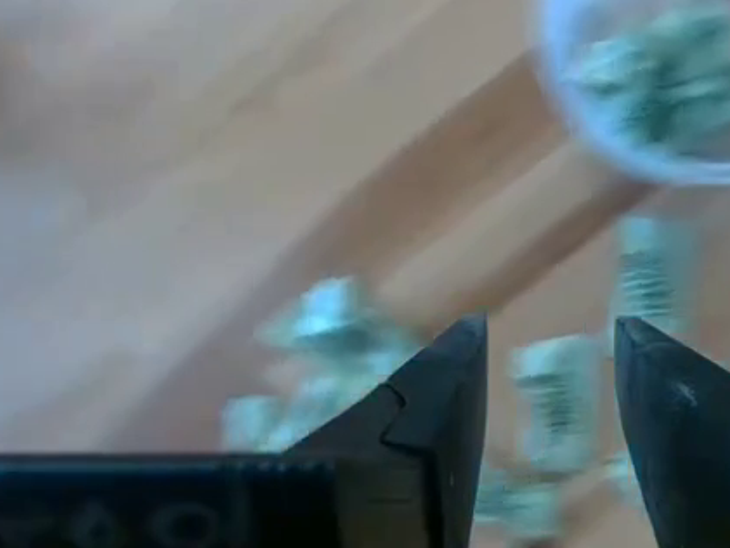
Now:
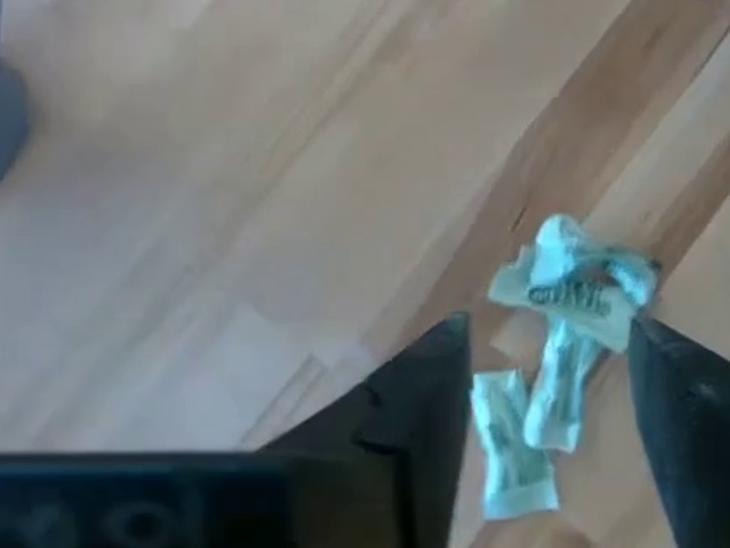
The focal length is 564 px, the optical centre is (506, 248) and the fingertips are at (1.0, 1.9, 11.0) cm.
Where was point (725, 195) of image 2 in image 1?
[512, 296]
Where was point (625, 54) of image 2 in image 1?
[453, 144]
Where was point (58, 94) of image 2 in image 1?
out of view
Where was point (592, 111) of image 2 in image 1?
[407, 192]
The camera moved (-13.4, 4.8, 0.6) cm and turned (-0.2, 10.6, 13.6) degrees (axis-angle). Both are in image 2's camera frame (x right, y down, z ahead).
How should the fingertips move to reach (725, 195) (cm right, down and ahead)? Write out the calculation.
In image 1: (512, 296)
Lens distortion: small
Without the rotation = (512, 296) rotated by (0.2, -10.6, -13.6) degrees = (419, 304)
Shift in x = 419 − 725 = -306 px
Pixels from centre = 419 − 506 = -87 px
Depth = (focal length × move right − pixels from centre × move ahead) / shift = (564 × (-13.4) − (-87) × 0.6) / (-306) = (-7557.6 − (-52.2)) / (-306) = -7505.4 / (-306) = 24.5 cm
Right of the camera = (x − centre x) × depth / focal length = (725 − 506) × 24.5 / 564 = 9.5 cm
Down from the camera = (y − centre y) × depth / focal length = (195 − 248) × 24.5 / 564 = -2.3 cm
From the fingertips = (right, down, depth) − fingertips = (9.5, -2.3, 24.5) − (1.0, 1.9, 11.0) = (8.5, -4.2, 13.5) cm
Between the fingers? no
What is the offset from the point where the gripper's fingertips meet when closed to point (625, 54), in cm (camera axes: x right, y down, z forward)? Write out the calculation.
In image 1: (453, 144)
Lens distortion: small
Without the rotation = (453, 144) rotated by (0.2, -10.6, -13.6) degrees = (321, 167)
Shift in x = 321 − 625 = -304 px
Pixels from centre = 321 − 506 = -185 px
Depth = (focal length × move right − pixels from centre × move ahead) / shift = (564 × (-13.4) − (-185) × 0.6) / (-304) = (-7557.6 − (-111)) / (-304) = -7446.6 / (-304) = 24.5 cm
Right of the camera = (x − centre x) × depth / focal length = (625 − 506) × 24.5 / 564 = 5.2 cm
Down from the camera = (y − centre y) × depth / focal length = (54 − 248) × 24.5 / 564 = -8.4 cm
From the fingertips = (right, down, depth) − fingertips = (5.2, -8.4, 24.5) − (1.0, 1.9, 11.0) = (4.2, -10.3, 13.5) cm
Between the fingers? no
